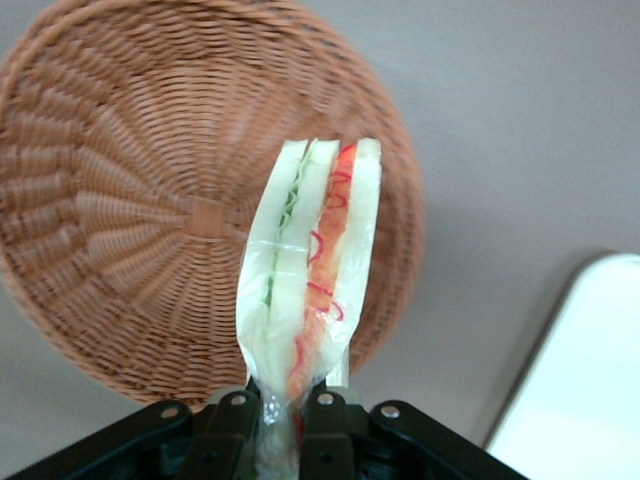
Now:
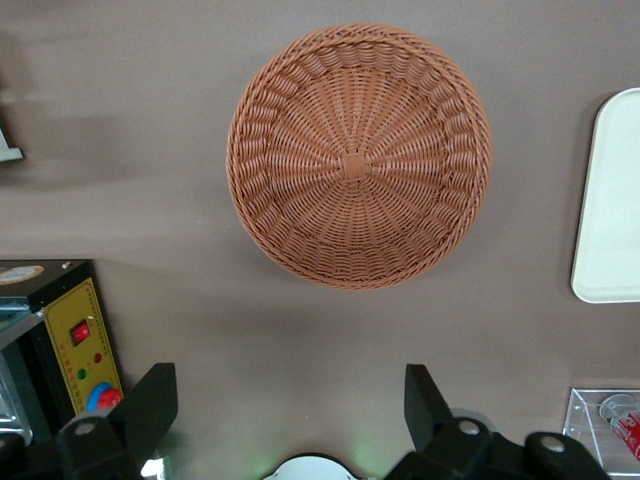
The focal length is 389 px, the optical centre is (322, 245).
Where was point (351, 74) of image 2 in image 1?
[244, 75]
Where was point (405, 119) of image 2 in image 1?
hidden
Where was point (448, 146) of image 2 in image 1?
hidden
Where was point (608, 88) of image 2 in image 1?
[599, 242]
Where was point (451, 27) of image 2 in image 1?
[418, 66]
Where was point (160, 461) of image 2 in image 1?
out of view
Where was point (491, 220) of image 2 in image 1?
[389, 363]
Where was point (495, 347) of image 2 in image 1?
out of view
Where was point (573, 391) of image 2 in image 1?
out of view
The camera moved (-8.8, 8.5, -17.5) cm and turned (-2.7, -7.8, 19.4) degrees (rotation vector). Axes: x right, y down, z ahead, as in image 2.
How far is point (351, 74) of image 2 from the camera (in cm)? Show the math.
Match in image 1: (244, 75)
Lens distortion: small
With the camera's turn undone = (244, 75) rotated by (2.7, 7.8, -19.4) degrees = (242, 85)
Parallax in x = 242 − 351 = -109 px
Pixels from centre = 242 − 322 = -80 px
Depth = (focal length × move right − pixels from centre × move ahead) / parallax = (389 × (-8.8) − (-80) × (-17.5)) / (-109) = (-3423.2 − 1400) / (-109) = -4823.2 / (-109) = 44.2 cm
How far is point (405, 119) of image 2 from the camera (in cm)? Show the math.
Match in image 1: hidden, so can't triangulate
Estimated depth ≈ 44.9 cm
